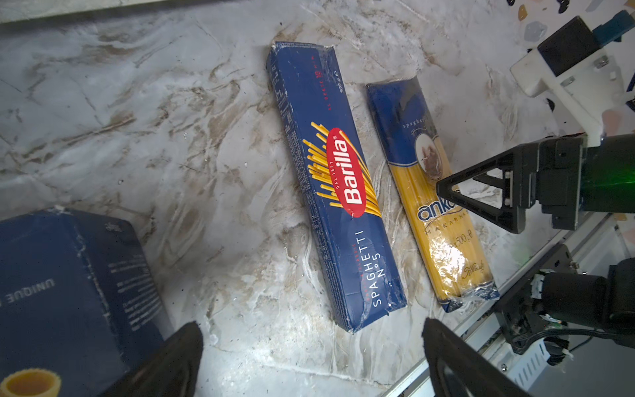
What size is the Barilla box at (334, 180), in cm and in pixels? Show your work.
True size ≈ 26.3 cm
Edge pixels: (296, 42), (373, 321)
Size in pixels = √((373 - 296)² + (321 - 42)²) = 289 px
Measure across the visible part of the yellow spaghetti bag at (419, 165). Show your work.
True size ≈ 26.4 cm
Edge pixels: (388, 82), (469, 298)
Size in pixels = √((469 - 388)² + (298 - 82)²) = 231 px
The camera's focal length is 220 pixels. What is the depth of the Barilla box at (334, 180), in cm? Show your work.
Depth = focal length · true size / size in pixels = 220 · 26.3 / 289 = 20.0 cm
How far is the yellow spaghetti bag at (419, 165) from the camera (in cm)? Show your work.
Depth = focal length · true size / size in pixels = 220 · 26.4 / 231 = 25.1 cm
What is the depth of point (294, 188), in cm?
23.6
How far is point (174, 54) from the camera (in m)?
0.214
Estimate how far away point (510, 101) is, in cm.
39.5
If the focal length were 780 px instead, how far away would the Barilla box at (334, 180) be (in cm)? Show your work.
Depth = focal length · true size / size in pixels = 780 · 26.3 / 289 = 71.0 cm
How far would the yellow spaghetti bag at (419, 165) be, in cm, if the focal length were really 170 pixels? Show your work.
Depth = focal length · true size / size in pixels = 170 · 26.4 / 231 = 19.4 cm
